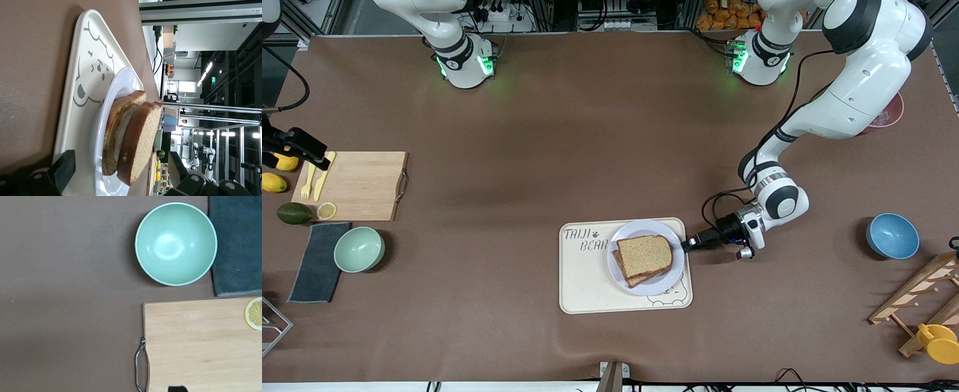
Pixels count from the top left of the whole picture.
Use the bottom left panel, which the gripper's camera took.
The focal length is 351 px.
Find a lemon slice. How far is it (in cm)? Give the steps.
Location: (261, 313)
Endpoints: (261, 297), (261, 330)
Size in the image = 330 - 297 = 33 px
Physical size ≈ 5.7 cm
Depth = focal length · physical size / size in the image = 351 · 5.7 / 33 = 60.6 cm
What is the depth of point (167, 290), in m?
0.613
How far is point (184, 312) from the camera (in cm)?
60.4
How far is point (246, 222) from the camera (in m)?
0.612
